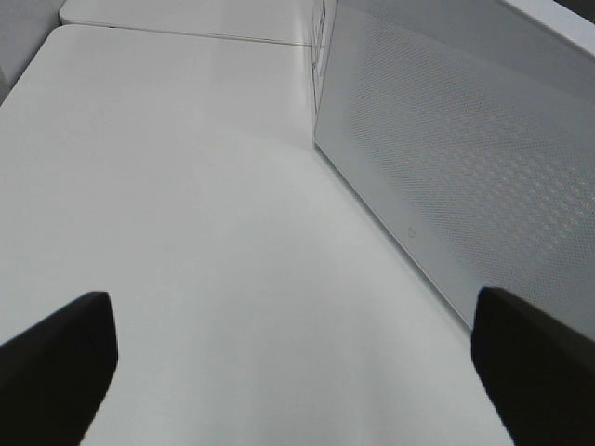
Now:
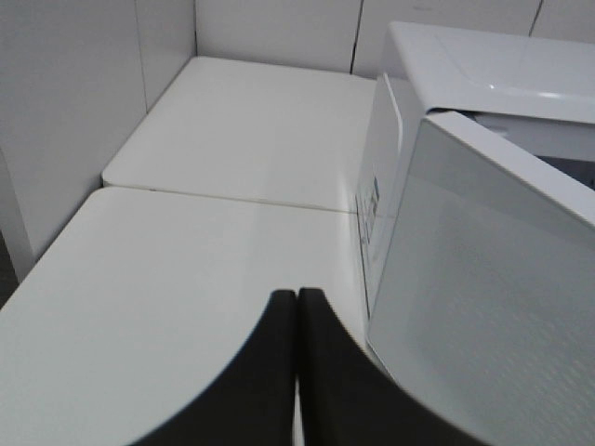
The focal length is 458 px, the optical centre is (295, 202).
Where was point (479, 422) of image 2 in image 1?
[394, 178]
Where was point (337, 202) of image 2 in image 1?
[292, 35]
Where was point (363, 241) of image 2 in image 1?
[314, 65]
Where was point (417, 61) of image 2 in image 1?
out of view
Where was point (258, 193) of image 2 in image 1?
[216, 29]
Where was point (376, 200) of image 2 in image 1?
[323, 19]
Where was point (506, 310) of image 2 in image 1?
[412, 78]
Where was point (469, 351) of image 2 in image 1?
[387, 123]
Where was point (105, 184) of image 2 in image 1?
[64, 22]
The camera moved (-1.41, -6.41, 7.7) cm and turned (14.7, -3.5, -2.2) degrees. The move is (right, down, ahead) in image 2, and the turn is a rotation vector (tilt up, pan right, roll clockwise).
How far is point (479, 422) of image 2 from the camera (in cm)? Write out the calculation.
Match in image 1: (394, 178)
Lens distortion: small
With the camera's turn undone = (394, 178) rotated by (-14.7, 3.5, 2.2) degrees = (425, 302)
Disparity in y = 302 − 422 = -120 px
Pixels from centre = 302 − 202 = 100 px
Depth = (focal length × move down − pixels from centre × move ahead) / disparity = (458 × (-6.41) − 100 × 7.7) / (-120) = (-2935.78 − 770) / (-120) = -3705.78 / (-120) = 30.9 cm
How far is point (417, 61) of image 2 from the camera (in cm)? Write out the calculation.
Match in image 1: out of view, so can't triangulate
Depth by eye ≈ 39.4 cm
